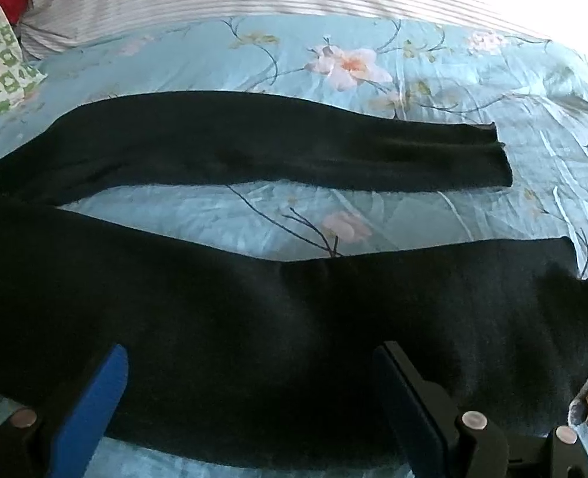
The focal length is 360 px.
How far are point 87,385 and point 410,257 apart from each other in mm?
155

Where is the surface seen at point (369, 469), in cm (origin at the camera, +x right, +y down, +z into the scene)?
(3.2, 8.8, 11.8)

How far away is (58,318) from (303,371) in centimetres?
13.2

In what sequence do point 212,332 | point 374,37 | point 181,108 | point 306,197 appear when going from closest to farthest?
point 212,332
point 306,197
point 181,108
point 374,37

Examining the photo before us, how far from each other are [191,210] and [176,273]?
0.075 meters

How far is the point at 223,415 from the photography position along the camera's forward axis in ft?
0.446

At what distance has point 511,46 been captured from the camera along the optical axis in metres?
0.412

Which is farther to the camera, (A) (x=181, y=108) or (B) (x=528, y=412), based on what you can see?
(A) (x=181, y=108)

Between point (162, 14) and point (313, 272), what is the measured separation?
0.573 metres

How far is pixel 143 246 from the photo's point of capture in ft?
0.658

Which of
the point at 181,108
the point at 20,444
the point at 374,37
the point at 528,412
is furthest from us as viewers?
the point at 374,37

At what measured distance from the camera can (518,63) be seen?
15.60 inches

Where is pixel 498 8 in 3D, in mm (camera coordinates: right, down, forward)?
(338, -361, 422)

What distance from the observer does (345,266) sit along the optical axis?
0.189 metres

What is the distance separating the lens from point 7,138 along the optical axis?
0.384 metres

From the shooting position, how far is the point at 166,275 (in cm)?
18.6

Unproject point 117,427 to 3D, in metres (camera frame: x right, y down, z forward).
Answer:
(-0.076, 0.084, 0.131)

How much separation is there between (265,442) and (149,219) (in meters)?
0.181

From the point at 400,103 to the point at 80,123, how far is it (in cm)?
31.6

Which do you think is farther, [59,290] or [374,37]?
[374,37]

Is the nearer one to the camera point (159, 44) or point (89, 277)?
point (89, 277)

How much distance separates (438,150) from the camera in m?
0.252

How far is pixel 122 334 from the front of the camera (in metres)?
0.160
